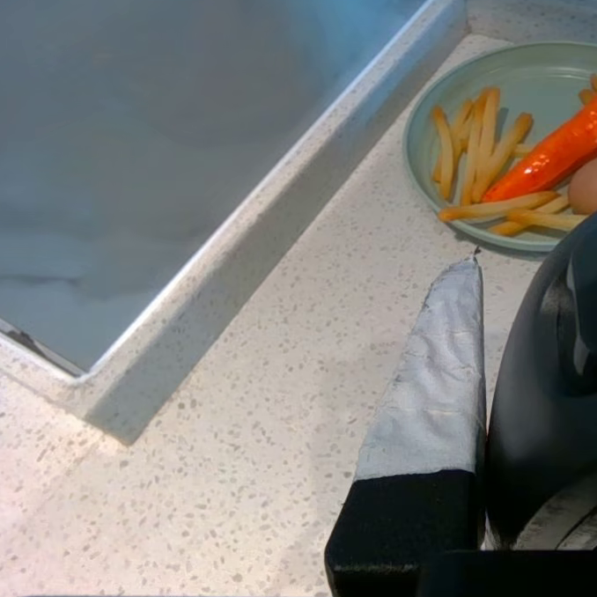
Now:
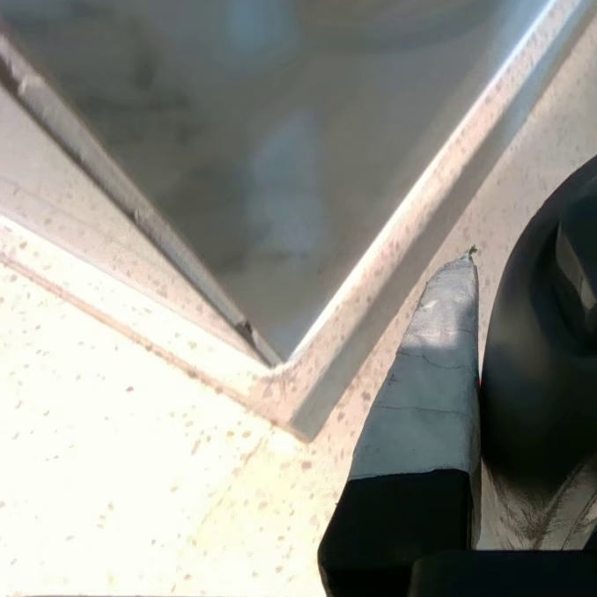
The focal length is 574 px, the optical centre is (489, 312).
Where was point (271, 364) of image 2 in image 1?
[73, 373]
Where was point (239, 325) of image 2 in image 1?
[13, 333]
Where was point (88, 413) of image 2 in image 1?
out of view
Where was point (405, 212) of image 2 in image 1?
[204, 253]
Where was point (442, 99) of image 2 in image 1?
[224, 164]
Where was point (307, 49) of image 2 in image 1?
[14, 129]
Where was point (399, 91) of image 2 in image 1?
[155, 157]
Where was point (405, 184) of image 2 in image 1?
[200, 231]
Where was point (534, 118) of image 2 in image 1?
[355, 175]
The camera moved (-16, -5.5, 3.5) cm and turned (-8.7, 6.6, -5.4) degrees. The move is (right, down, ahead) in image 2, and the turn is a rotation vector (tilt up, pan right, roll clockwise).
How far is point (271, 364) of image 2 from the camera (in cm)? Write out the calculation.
Same point in image 1: (73, 373)
Lens distortion: too large to triangulate
Depth ≈ 23.3 cm
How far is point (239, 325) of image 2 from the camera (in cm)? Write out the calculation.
Same point in image 1: (13, 333)
Lens distortion: too large to triangulate
Depth ≈ 19.6 cm
